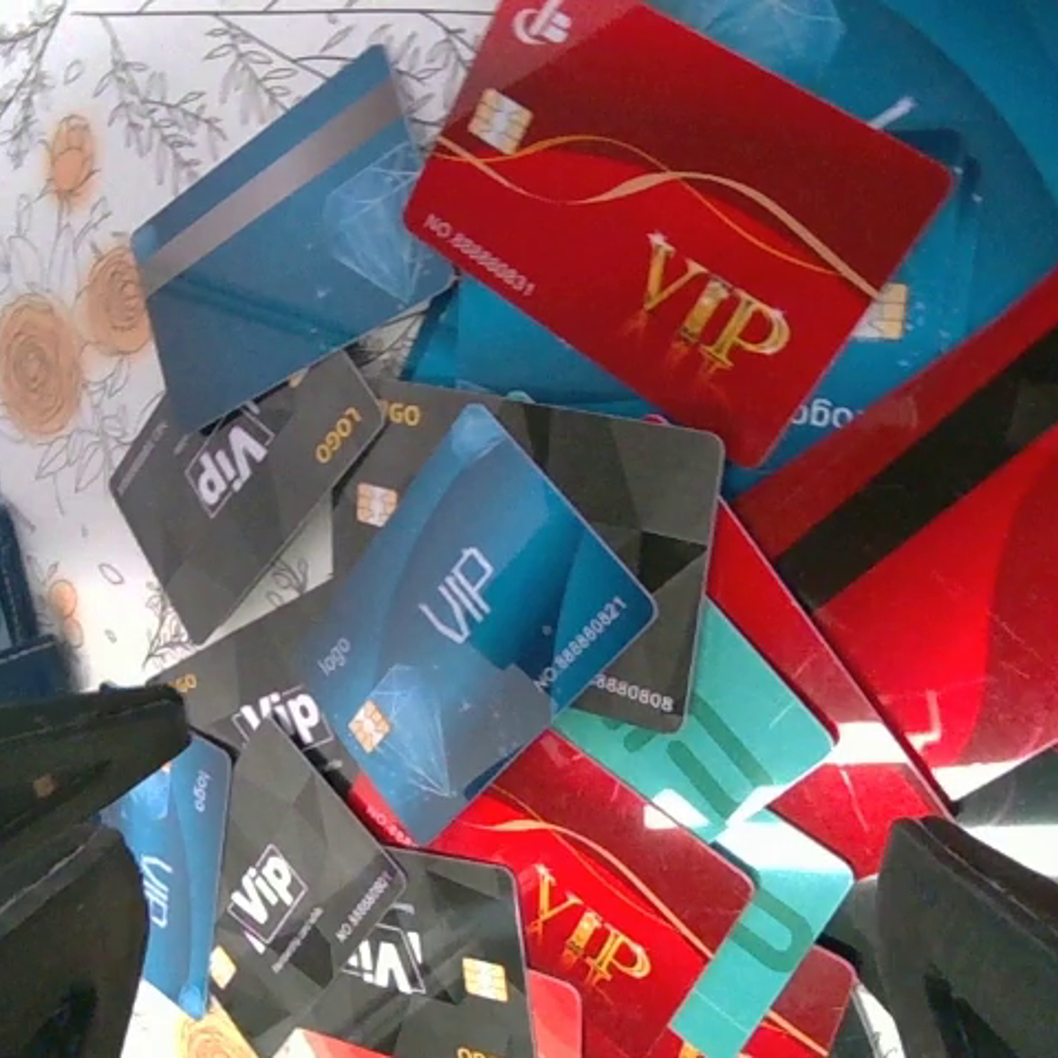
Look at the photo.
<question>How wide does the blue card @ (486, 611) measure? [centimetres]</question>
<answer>5.4 cm</answer>
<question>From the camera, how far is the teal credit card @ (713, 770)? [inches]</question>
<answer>6.7 in</answer>
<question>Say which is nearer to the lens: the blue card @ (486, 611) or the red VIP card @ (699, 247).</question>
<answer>The red VIP card</answer>
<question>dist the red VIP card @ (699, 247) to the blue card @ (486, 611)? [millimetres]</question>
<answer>78 mm</answer>
